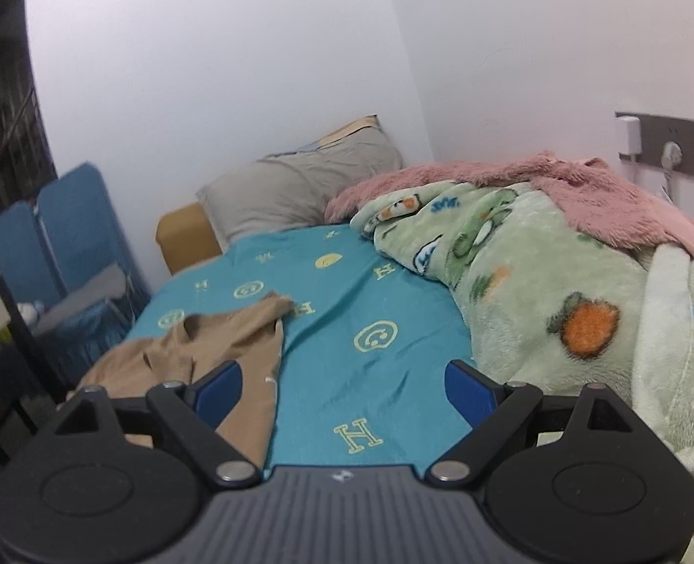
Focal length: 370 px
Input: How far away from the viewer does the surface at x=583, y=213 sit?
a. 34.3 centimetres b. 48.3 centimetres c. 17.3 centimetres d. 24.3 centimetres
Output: a.
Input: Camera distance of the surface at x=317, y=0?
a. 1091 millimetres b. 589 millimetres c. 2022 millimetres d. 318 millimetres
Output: a.
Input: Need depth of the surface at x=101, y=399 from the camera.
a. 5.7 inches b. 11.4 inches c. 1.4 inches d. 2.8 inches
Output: d.
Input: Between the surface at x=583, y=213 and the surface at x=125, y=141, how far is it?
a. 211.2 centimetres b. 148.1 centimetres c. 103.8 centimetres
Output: b.
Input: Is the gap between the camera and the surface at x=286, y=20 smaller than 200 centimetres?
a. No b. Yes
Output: b.
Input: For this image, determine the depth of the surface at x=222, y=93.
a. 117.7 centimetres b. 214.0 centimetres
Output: a.
